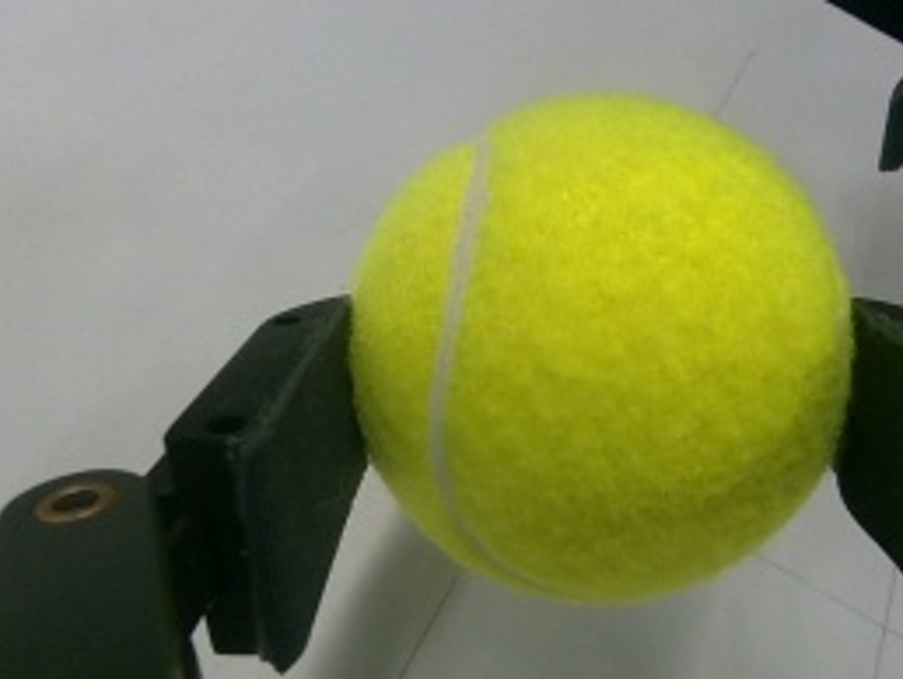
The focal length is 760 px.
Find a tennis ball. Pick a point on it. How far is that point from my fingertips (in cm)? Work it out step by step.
Where the fingertips would meet: pixel (582, 387), depth ≈ 10.8 cm
Tennis ball: pixel (603, 348), depth ≈ 8.4 cm
Forward = object depth − fingertip depth = 8.4 − 10.8 = -2.4 cm
Right of the fingertips ≈ 0.1 cm
Down from the fingertips ≈ -0.3 cm
Straight-line distance = √(forward² + right² + down²) = √((-2.4)² + 0.1² + (-0.3)²) = 2.4 cm
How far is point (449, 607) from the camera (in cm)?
14.9
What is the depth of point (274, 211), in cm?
18.1
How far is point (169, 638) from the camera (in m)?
0.058
